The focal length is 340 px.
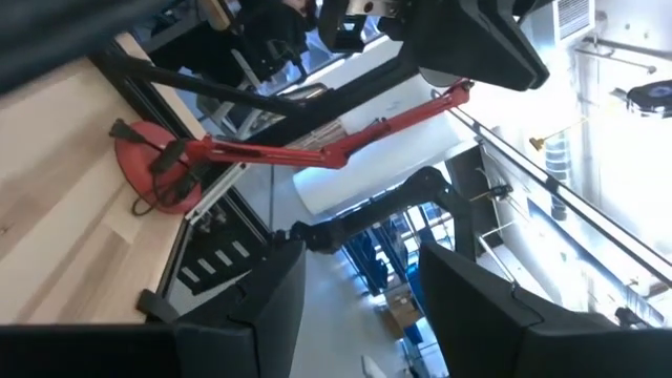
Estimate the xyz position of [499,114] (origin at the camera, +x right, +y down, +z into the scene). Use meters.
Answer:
(1.813, -0.870, 3.809)

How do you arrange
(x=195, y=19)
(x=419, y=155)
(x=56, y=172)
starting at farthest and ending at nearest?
(x=419, y=155) > (x=195, y=19) > (x=56, y=172)

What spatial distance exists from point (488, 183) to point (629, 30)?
3155mm

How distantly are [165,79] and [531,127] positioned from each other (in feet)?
11.794

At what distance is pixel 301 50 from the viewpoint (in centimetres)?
184.2

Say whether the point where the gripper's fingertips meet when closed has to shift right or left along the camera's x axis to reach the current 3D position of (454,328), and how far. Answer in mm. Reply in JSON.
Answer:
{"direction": "right", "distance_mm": 18}

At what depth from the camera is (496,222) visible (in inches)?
204.33

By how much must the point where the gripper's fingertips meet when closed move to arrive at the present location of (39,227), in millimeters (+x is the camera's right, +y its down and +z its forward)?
(-282, 13, 197)

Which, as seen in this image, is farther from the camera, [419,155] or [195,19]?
[419,155]

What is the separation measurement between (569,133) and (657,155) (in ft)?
2.195

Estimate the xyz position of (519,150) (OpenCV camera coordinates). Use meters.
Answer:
(1.779, -0.409, 3.323)

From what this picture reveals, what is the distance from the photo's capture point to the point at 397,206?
2.345ft

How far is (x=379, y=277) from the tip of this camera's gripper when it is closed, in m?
5.133

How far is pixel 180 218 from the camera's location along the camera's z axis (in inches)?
20.47

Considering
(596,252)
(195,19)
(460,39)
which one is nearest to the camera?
(460,39)

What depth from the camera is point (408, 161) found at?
472.3cm

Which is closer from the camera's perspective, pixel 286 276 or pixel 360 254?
pixel 286 276

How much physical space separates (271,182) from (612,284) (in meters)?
3.532

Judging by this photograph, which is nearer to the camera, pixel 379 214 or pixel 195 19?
pixel 379 214

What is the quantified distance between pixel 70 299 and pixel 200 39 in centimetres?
172.5

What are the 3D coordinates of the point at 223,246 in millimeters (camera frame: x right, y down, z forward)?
(-236, 111, 699)

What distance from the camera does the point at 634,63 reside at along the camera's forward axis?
7.621ft

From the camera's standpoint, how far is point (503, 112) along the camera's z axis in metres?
3.721

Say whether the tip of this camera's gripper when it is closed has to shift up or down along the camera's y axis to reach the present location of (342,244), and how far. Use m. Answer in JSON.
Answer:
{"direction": "down", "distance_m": 0.093}

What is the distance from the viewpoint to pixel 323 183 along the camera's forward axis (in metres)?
4.801

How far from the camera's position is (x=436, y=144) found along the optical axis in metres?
4.650

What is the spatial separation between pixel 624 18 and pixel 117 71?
3042mm
